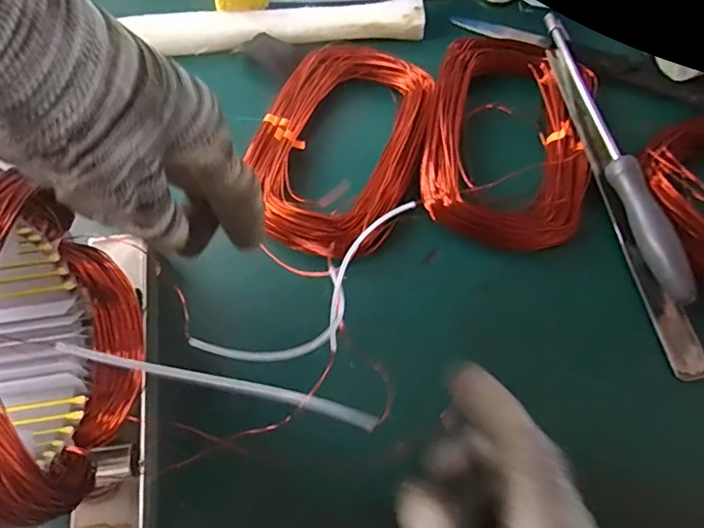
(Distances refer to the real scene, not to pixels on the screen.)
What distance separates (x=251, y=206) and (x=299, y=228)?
13.2 cm

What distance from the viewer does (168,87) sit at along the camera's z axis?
0.168 m

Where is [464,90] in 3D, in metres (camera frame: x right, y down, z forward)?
(0.085, -0.131, 0.401)

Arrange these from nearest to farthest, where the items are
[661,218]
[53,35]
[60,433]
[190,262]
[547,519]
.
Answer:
[53,35]
[547,519]
[60,433]
[661,218]
[190,262]

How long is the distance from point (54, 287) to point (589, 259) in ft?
1.079

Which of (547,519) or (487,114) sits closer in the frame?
(547,519)

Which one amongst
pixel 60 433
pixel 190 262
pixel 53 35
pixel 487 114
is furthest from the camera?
pixel 487 114

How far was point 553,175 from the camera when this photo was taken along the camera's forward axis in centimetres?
37.2

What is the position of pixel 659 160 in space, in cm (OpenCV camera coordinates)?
(21.1, -7.1, 36.5)

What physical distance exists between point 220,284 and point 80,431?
14.6cm

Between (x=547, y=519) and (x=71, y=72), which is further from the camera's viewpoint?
(x=547, y=519)

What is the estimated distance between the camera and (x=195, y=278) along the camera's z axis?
0.381 meters

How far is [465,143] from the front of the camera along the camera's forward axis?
16.44 inches

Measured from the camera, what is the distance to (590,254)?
365 millimetres

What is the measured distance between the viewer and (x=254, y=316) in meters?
0.388

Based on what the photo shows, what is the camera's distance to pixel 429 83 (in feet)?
1.322

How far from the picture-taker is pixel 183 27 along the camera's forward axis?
44.1 centimetres

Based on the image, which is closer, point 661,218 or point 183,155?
point 183,155

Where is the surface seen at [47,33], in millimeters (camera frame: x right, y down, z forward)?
(-77, -58, 134)

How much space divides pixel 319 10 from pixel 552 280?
0.290 m

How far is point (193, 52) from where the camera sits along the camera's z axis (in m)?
0.446

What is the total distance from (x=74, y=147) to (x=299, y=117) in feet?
0.890
